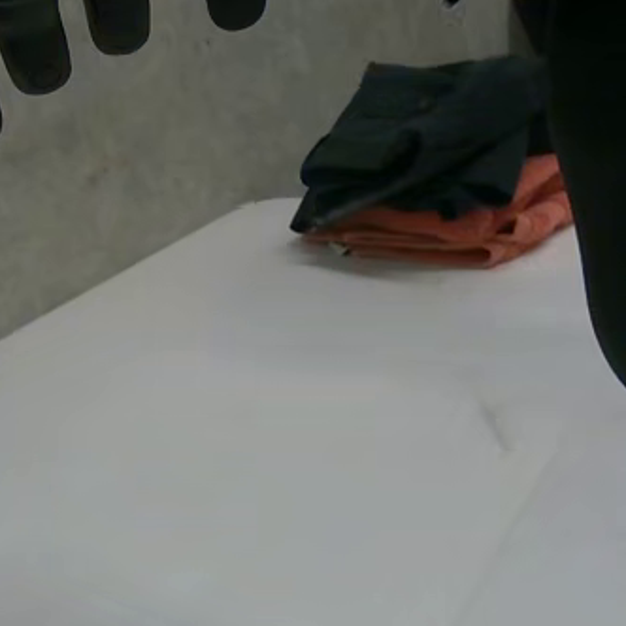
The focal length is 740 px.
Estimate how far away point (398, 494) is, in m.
0.364
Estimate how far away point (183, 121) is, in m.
0.900
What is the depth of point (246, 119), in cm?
98.7
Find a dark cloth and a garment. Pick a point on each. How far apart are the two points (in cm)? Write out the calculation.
Dark cloth: at (428, 138), depth: about 55.1 cm
Garment: at (483, 240), depth: about 57.6 cm
Gap in the image plane: about 8.8 cm
Depth gap = 57.6 - 55.1 = 2.5 cm
Total distance = sqrt(gap in the image plane^2 + depth gap^2) = sqrt(8.8^2 + 2.5^2) = 9.1 cm
